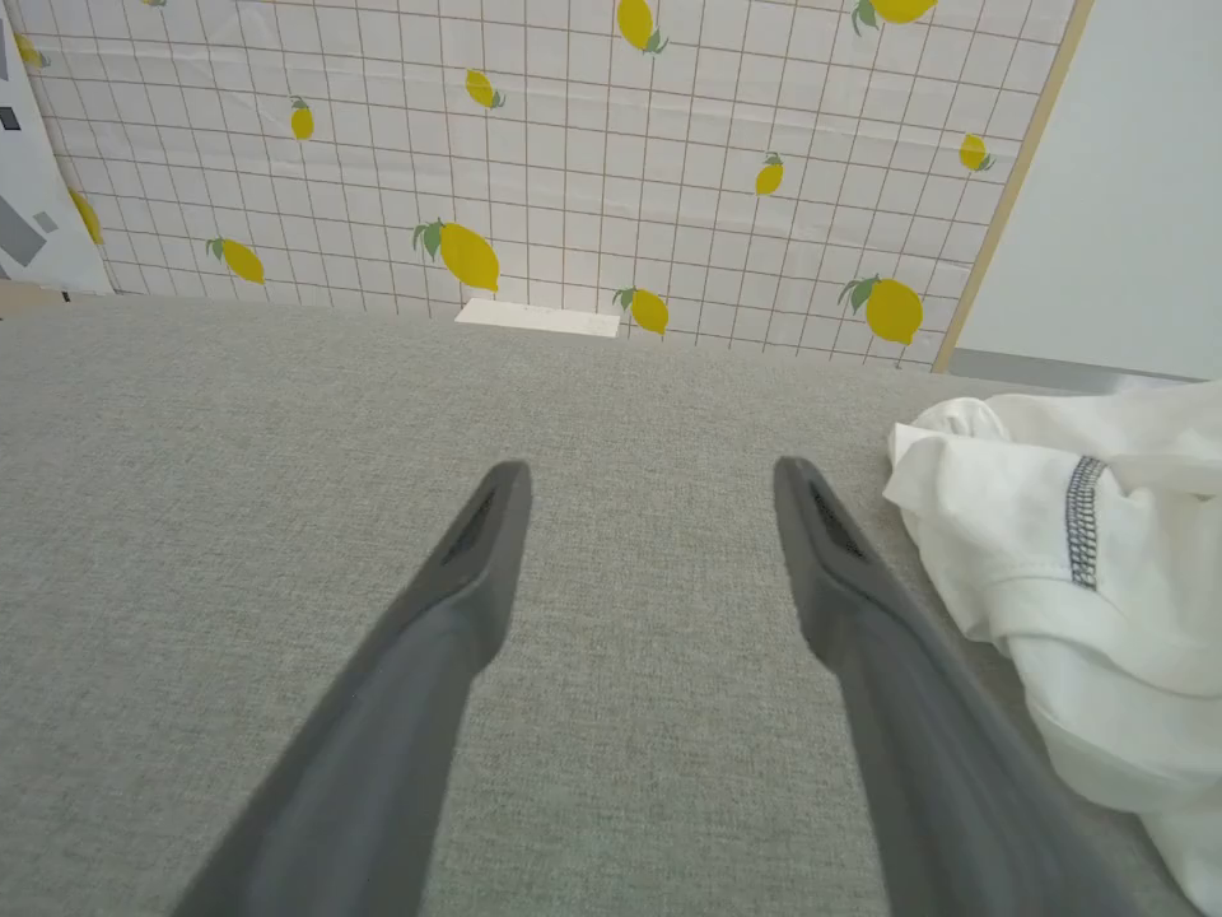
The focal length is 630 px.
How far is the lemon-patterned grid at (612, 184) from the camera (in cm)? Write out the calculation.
Physical span: about 126.5 cm
Opposite edges: (69, 184), (1003, 184)
Apparent span = 1003 - 69 = 934 px
Distance from the camera = focal length * physical span / apparent span = 630 * 126.5 / 934 = 85.3 cm
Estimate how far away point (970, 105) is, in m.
0.711
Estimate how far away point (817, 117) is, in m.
0.737
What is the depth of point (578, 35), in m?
0.715
